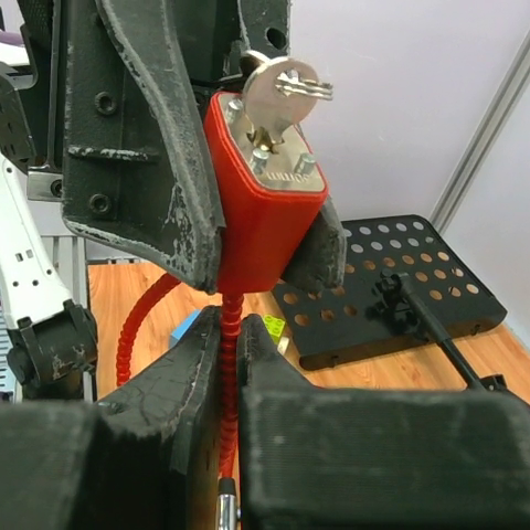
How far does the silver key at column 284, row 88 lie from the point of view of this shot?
about 91 mm
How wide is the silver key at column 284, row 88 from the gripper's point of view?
about 15 mm
